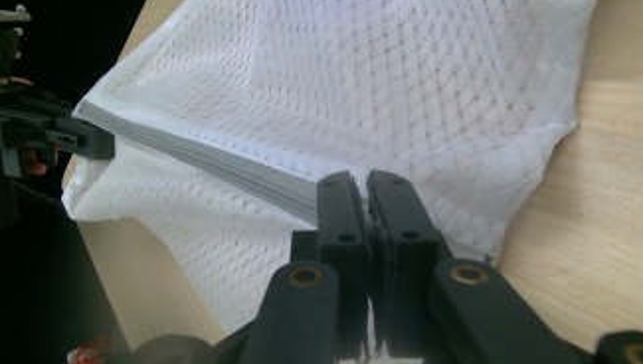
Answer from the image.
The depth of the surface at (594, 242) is 12.0 cm.
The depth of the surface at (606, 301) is 11.4 cm.
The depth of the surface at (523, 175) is 11.7 cm.
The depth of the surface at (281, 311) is 6.1 cm.
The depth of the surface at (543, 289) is 12.6 cm.
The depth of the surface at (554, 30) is 12.7 cm.
